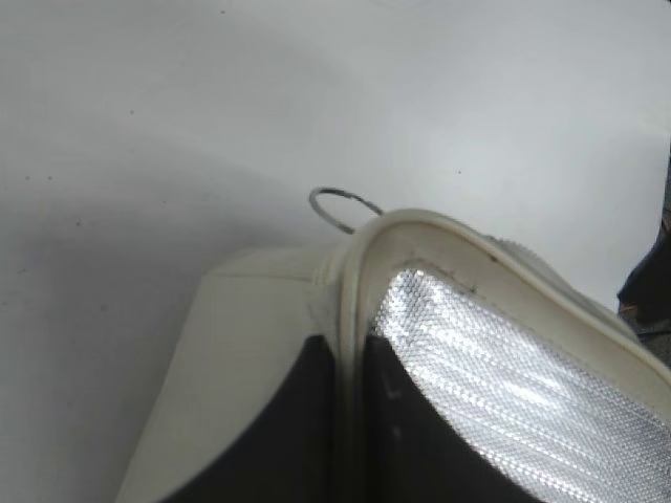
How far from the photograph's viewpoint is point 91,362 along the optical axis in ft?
0.772

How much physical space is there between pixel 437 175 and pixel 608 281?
13.8 centimetres

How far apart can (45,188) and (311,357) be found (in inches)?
7.65

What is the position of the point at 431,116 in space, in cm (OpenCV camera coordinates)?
(5.9, -7.2, 31.6)

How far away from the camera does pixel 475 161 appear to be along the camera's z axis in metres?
0.321

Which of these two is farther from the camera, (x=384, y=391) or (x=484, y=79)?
(x=484, y=79)

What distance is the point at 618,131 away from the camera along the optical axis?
0.365m

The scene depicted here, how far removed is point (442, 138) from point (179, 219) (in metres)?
0.163

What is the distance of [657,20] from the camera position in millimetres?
398

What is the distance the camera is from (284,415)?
0.275 feet

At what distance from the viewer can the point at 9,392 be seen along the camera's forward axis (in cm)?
22.3

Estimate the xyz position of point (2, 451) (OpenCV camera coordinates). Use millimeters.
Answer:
(-141, 92, 219)

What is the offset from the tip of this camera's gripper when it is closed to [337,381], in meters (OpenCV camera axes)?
(-0.002, -0.002, -0.016)

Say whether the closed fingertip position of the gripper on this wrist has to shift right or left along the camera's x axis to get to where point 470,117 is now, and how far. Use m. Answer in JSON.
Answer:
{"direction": "right", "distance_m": 0.082}

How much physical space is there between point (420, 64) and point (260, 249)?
15.5 cm

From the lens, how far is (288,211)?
0.908 feet

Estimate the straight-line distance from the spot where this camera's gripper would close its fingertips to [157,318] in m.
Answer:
0.154

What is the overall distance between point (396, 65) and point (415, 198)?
8.3 cm

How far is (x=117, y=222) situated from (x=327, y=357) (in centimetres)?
17.9

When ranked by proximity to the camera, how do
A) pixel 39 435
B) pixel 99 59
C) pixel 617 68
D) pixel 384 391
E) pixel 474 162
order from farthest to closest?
pixel 617 68 → pixel 474 162 → pixel 99 59 → pixel 39 435 → pixel 384 391

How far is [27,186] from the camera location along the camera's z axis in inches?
9.41

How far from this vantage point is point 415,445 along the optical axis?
0.248ft

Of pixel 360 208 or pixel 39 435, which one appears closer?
pixel 39 435

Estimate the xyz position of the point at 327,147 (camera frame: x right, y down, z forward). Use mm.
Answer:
(-4, -49, 291)

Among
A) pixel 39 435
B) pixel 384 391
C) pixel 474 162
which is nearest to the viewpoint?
pixel 384 391

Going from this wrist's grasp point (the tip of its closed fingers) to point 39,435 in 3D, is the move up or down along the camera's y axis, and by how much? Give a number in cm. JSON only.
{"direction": "down", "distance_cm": 5.5}

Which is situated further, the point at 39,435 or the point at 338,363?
the point at 39,435
